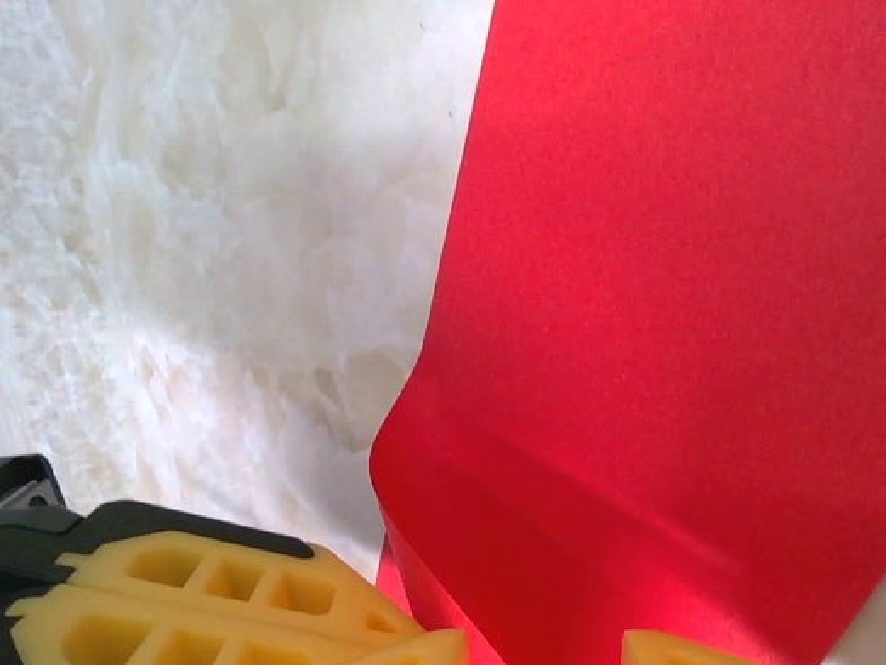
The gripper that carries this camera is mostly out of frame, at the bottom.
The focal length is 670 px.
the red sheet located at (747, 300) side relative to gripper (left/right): Right.
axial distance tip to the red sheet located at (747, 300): 2.1 cm.
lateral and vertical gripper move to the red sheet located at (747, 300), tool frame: 2.8 cm right, 4.6 cm up.
